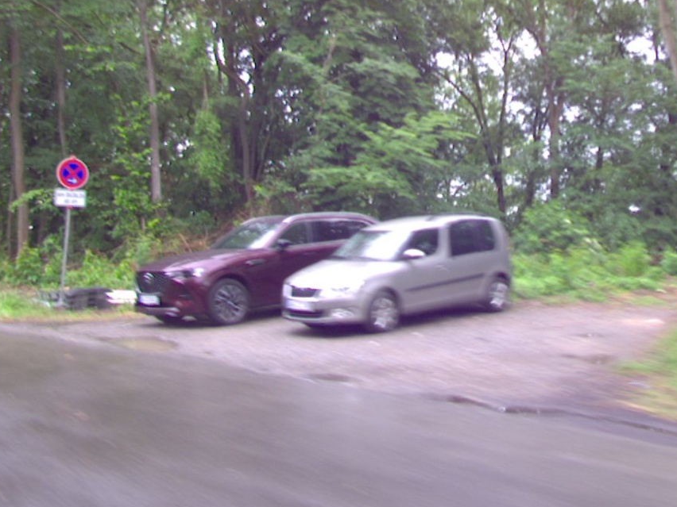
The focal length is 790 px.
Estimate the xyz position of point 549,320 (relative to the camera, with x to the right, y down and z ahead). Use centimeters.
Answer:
(327, 100, 1196)

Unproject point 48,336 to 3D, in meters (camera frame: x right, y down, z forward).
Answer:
(-4.55, 1.27, 13.50)

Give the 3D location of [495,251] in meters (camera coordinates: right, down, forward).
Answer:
(2.53, -0.03, 12.52)

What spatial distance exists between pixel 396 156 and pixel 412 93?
14.2 feet

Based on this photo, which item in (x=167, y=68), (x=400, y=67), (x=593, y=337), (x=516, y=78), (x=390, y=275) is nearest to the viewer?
(x=593, y=337)

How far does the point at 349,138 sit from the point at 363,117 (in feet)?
3.10

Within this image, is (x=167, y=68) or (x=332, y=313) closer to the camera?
(x=332, y=313)

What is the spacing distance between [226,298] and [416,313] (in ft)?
10.2

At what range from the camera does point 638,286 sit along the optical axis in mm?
14670

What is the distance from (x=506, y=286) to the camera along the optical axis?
12.8 metres

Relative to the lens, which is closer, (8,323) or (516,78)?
(8,323)

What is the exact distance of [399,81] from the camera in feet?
79.2

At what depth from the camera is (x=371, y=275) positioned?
11035mm

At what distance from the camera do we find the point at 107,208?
27.4m

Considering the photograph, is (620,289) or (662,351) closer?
(662,351)

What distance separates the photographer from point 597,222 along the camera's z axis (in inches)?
1037

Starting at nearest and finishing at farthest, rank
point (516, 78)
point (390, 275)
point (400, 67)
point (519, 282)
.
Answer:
point (390, 275) < point (519, 282) < point (400, 67) < point (516, 78)

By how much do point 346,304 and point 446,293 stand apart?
187 cm

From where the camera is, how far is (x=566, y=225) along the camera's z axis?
75.1ft

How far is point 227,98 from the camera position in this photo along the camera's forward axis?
3464 centimetres

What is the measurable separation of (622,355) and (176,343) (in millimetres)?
6198

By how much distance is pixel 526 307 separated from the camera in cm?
1356

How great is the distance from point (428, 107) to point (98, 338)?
48.8 feet
